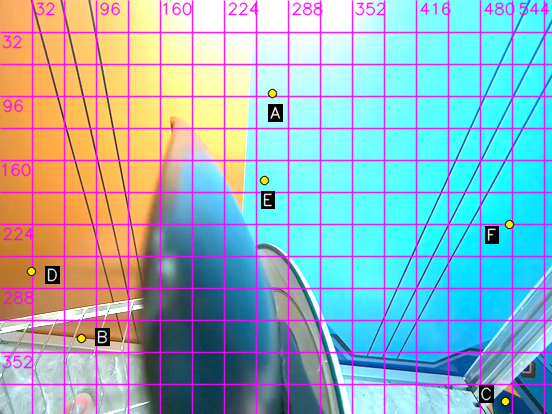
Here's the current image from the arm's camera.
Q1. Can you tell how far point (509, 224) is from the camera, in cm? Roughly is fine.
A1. 43

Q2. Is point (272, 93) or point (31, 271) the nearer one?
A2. point (272, 93)

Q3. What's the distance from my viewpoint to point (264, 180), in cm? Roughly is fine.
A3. 38

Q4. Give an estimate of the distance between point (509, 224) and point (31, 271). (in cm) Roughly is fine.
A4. 91

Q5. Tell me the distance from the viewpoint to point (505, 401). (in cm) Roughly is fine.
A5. 56

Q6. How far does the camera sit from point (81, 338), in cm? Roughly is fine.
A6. 53

